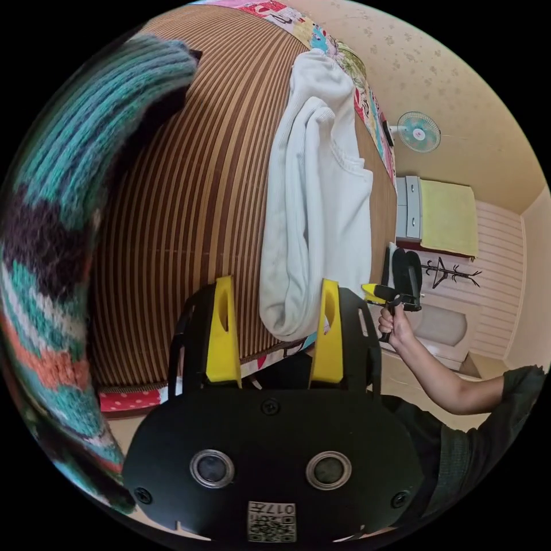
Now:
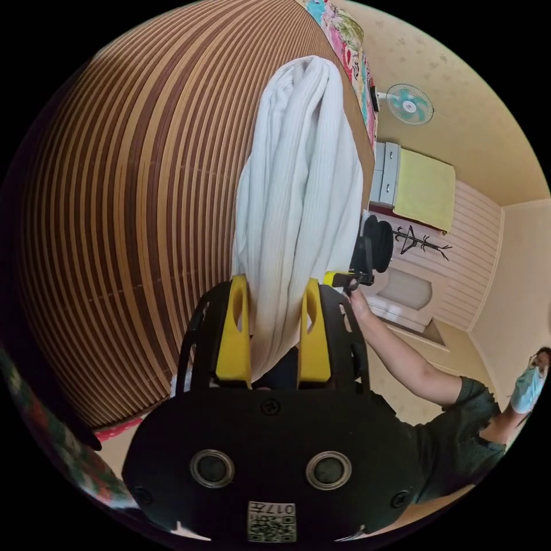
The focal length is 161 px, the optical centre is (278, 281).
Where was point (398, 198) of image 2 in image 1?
[424, 230]
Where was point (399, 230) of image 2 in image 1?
[429, 263]
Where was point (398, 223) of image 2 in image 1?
[427, 257]
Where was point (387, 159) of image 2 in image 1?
[409, 193]
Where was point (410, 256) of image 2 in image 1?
[442, 290]
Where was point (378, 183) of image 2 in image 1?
[403, 218]
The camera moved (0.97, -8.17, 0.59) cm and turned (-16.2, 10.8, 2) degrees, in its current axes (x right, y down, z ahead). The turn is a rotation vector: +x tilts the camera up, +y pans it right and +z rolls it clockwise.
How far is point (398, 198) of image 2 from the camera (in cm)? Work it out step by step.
In image 1: (424, 230)
Lens distortion: too large to triangulate
Depth by eye ≈ 155.8 cm
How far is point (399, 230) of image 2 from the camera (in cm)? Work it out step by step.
In image 1: (429, 263)
Lens distortion: too large to triangulate
Depth by eye ≈ 190.5 cm
